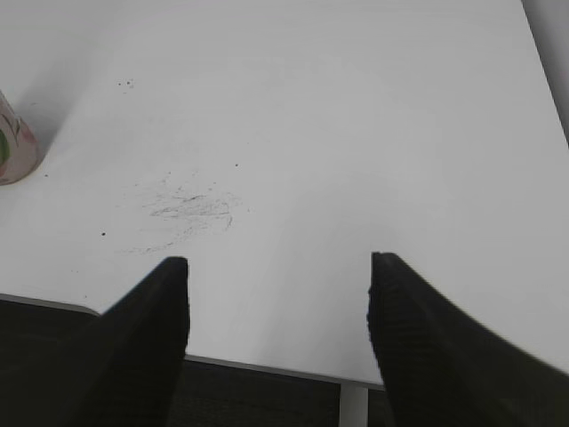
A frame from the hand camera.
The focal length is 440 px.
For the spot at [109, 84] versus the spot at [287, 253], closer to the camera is the spot at [287, 253].
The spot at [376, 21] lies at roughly 59 cm from the camera.
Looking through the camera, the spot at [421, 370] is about 8 cm away.
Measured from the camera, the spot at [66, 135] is 45 cm away.
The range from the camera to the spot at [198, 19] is 57 cm.
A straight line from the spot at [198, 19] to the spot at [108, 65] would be 13 cm long.
